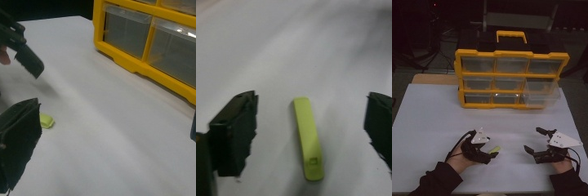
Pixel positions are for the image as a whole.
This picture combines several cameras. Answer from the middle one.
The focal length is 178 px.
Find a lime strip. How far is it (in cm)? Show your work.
Location: (308, 135)
Edges: (302, 96), (315, 181)
Apparent span = √((315 − 302)² + (181 − 96)²) = 86 px
True span ≈ 6.5 cm
Depth = focal length × true span / apparent span = 178 × 6.5 / 86 = 13.5 cm
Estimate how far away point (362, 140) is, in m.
0.14
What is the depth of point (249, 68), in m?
0.18
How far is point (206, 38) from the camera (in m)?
0.20
